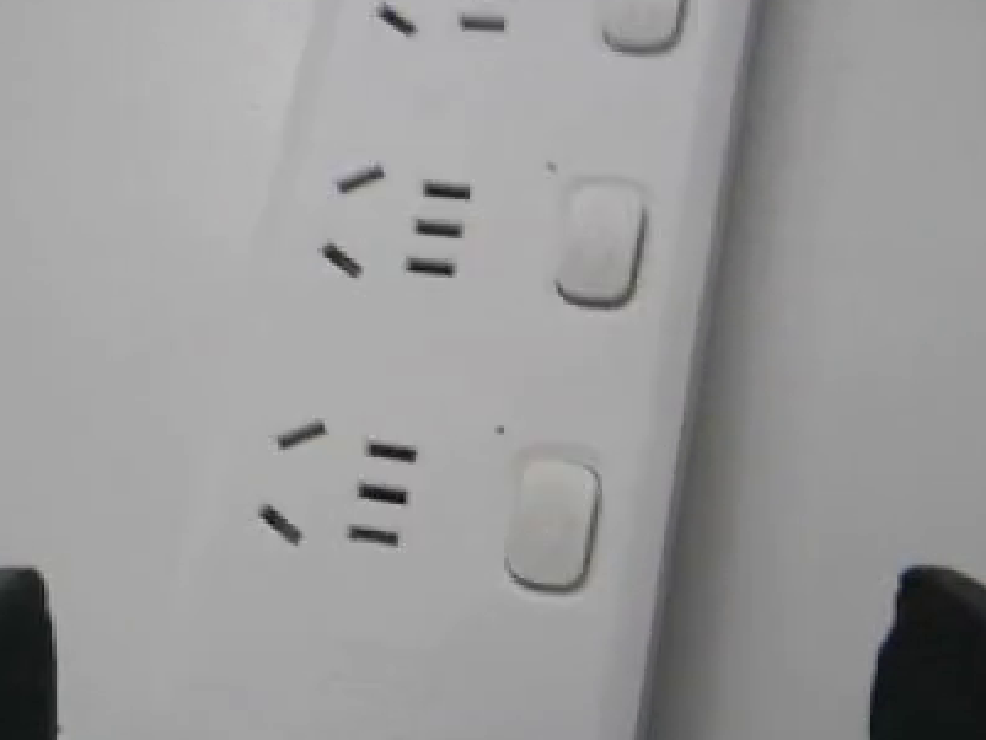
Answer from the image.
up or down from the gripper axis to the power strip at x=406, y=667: down
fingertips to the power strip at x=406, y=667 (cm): 4.7
